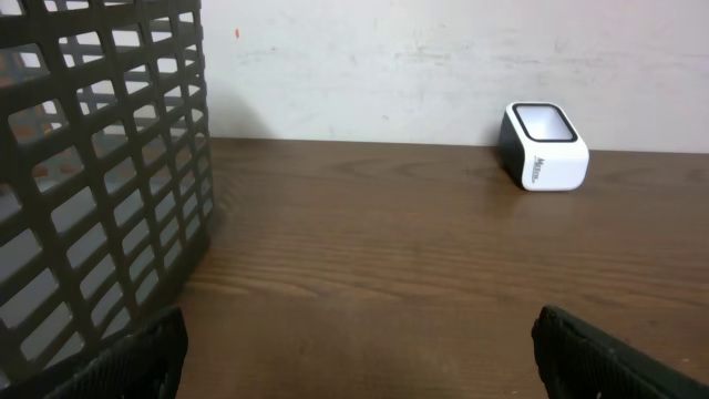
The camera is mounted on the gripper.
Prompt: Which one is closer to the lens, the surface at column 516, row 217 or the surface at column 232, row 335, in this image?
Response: the surface at column 232, row 335

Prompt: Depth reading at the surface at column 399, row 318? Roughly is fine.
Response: Its depth is about 12 inches.

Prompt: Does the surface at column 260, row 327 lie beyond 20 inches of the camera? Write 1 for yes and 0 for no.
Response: 0

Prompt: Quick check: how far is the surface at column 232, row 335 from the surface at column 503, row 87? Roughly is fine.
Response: Best guess: 20 inches.

